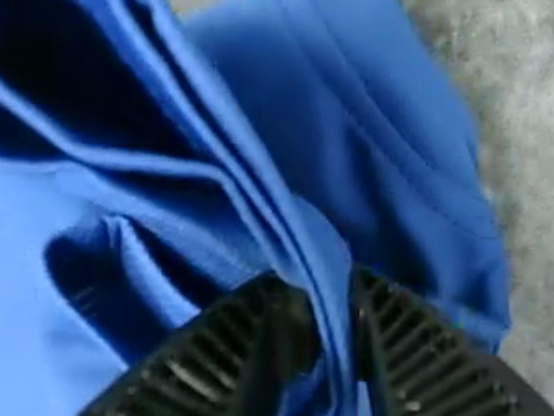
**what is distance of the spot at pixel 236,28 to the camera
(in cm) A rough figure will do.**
Roughly 17 centimetres.

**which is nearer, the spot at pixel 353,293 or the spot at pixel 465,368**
That would be the spot at pixel 465,368.

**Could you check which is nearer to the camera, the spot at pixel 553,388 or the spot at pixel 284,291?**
The spot at pixel 284,291 is the nearer one.

